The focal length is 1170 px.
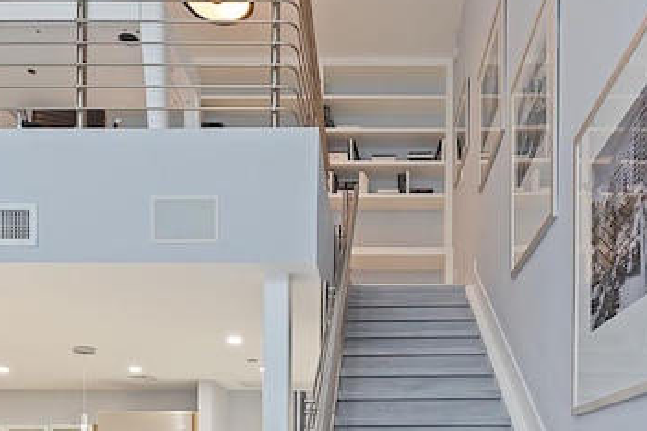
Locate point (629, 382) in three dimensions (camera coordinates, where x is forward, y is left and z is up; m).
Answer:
(2.99, -0.78, -0.43)

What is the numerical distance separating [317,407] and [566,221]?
3.52 ft

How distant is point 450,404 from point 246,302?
3.55 feet

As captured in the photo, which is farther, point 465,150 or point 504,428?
point 465,150

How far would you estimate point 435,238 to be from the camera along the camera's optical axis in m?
10.1

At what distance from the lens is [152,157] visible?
457 centimetres

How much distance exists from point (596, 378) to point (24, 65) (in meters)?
2.87

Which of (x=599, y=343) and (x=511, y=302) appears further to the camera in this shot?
(x=511, y=302)

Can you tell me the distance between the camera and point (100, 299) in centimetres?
542

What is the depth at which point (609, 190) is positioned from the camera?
3290 millimetres

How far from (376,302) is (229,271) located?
7.82 ft

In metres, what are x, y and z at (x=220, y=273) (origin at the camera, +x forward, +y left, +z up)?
(4.72, 0.42, -0.23)

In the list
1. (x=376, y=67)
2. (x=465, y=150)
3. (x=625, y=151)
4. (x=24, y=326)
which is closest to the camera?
(x=625, y=151)

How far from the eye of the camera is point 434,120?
34.2ft

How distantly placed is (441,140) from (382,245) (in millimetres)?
1042

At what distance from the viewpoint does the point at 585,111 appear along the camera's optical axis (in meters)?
3.76

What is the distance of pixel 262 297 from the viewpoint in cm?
526

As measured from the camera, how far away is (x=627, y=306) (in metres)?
2.97

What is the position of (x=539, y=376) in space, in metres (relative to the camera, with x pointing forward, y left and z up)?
(4.66, -0.86, -0.64)

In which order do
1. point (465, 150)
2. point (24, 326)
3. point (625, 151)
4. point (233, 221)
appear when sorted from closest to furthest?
point (625, 151)
point (233, 221)
point (24, 326)
point (465, 150)

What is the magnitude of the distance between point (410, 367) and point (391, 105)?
4465mm

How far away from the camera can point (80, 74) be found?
4.86 meters

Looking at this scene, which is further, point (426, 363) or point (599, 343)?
point (426, 363)
